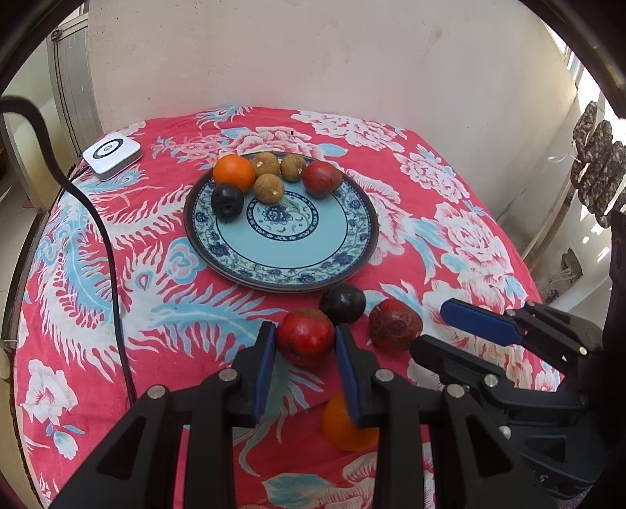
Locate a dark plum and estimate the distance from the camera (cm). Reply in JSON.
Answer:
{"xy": [227, 201], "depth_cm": 15.4}

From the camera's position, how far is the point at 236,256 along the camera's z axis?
6.08 inches

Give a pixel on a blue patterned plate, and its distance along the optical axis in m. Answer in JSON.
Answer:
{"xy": [297, 250], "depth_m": 0.167}

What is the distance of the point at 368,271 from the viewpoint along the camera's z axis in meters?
0.172

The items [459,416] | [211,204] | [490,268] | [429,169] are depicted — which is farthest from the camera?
[429,169]

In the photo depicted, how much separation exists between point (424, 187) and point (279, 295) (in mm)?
236

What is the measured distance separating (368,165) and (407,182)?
0.051 metres

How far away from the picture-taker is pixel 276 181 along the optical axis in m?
0.173

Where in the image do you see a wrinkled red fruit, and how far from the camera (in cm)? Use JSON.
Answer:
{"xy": [395, 323], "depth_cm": 12.4}

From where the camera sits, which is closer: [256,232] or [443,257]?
[256,232]

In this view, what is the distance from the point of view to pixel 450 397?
0.061m

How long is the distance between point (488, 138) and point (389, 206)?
526 millimetres

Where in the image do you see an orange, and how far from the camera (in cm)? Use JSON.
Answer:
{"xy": [344, 426], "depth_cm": 8.9}

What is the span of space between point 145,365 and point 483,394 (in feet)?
0.565

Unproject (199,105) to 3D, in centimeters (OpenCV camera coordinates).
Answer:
(-14.8, -23.2, 26.1)

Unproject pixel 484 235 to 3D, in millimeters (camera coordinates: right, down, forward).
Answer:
(229, -43, 239)

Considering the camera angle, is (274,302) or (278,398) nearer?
(278,398)

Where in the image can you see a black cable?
(105, 243)

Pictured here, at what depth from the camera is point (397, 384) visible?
0.235 ft

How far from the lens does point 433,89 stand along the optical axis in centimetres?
30.6

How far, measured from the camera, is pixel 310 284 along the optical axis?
0.144 m

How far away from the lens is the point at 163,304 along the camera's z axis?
0.426ft
